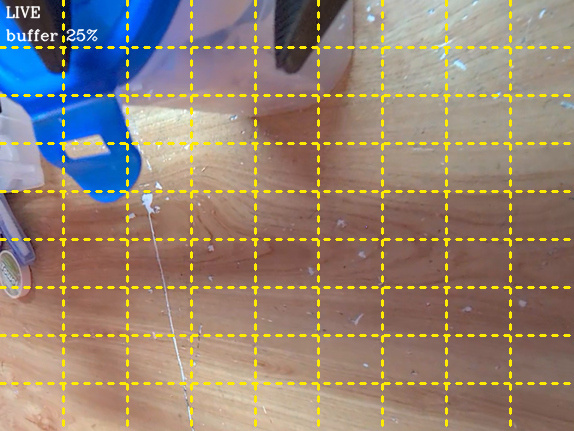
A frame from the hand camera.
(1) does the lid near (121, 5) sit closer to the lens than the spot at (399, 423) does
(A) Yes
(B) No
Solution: A
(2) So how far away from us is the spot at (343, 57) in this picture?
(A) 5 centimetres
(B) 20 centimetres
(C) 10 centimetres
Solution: B
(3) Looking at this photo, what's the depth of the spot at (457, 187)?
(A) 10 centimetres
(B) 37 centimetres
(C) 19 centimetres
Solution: C
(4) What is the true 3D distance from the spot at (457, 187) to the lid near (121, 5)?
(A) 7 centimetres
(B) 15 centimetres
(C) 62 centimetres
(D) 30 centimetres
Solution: B
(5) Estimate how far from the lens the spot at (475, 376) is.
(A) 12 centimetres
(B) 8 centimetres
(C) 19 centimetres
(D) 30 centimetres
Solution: C
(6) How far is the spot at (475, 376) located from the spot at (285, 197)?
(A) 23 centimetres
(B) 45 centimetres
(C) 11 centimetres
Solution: C
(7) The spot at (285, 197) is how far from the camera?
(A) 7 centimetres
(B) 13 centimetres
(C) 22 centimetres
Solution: C
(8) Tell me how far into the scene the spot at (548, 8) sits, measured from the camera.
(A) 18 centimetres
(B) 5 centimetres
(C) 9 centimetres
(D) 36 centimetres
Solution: A
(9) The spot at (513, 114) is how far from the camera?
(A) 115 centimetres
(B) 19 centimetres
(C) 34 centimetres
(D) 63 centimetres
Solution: B
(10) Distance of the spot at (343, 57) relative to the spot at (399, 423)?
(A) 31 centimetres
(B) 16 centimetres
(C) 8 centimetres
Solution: B
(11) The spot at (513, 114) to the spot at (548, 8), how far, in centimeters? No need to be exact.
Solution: 3 centimetres
